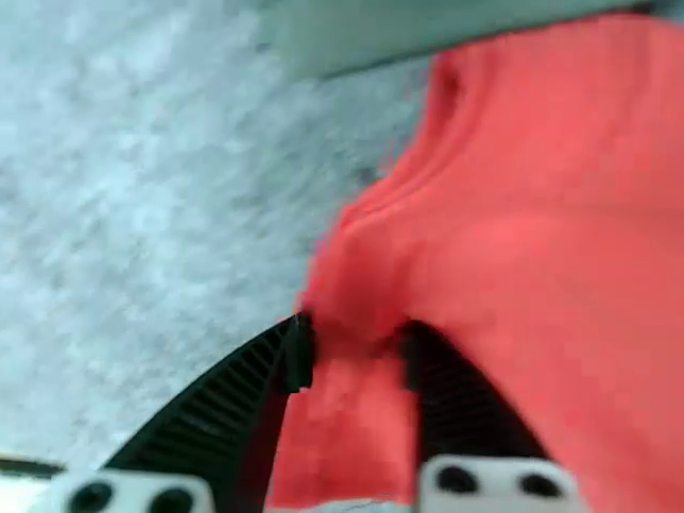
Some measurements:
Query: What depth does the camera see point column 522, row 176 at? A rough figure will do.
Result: 0.09 m
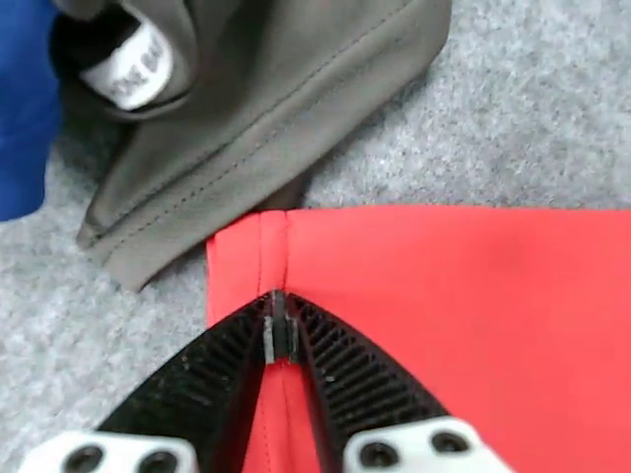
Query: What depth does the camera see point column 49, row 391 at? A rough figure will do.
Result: 0.13 m
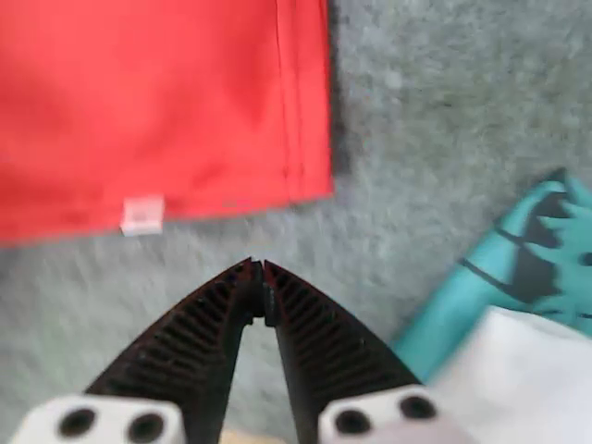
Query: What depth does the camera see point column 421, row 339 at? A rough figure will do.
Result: 0.19 m
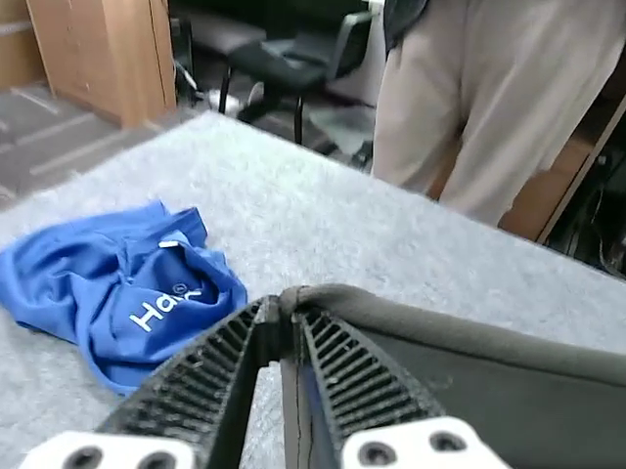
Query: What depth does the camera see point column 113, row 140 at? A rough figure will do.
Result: 1.85 m
